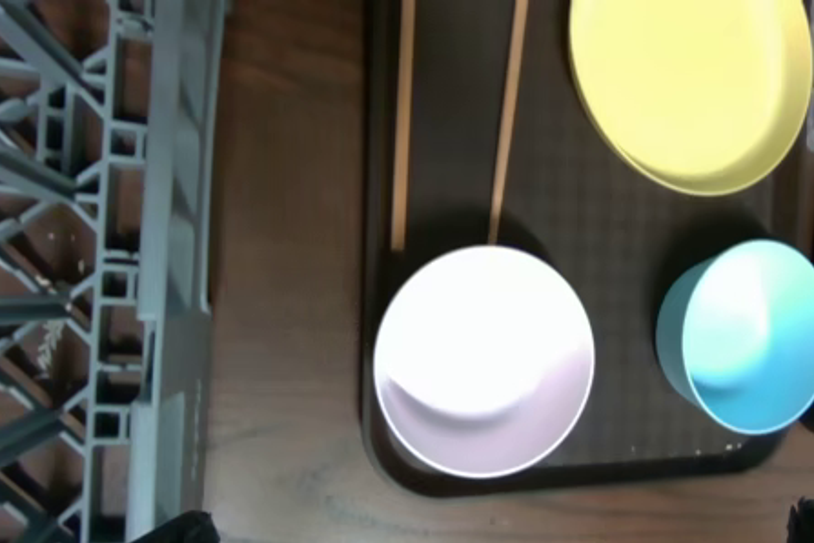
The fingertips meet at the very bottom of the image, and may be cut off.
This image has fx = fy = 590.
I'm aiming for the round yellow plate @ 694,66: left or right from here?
right
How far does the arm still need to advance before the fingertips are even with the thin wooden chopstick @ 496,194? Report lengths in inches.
11.0 inches
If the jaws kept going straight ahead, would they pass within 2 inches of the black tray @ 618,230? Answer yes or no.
no
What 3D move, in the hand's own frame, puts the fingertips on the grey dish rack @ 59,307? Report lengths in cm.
left: 19.9 centimetres, then down: 3.7 centimetres, then forward: 17.4 centimetres
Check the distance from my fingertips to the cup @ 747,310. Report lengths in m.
0.358 metres
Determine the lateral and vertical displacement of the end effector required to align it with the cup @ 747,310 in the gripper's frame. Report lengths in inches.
right: 6.8 inches, then down: 3.7 inches
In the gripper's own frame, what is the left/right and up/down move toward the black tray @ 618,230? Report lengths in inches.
right: 3.1 inches, then down: 1.5 inches
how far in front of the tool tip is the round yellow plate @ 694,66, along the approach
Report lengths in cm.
35.9 centimetres
